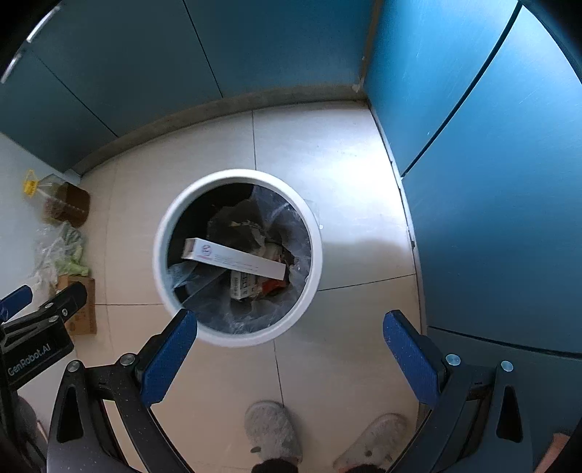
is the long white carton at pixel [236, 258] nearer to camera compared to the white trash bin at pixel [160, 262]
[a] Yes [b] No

[b]

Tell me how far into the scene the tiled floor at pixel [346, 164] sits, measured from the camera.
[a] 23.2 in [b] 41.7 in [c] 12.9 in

[a]

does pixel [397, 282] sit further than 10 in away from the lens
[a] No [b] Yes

[b]

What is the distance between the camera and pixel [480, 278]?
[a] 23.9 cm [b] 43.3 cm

[a]

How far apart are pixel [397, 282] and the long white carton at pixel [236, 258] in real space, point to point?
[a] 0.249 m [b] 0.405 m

[b]

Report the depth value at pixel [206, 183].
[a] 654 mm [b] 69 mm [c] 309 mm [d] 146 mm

[c]

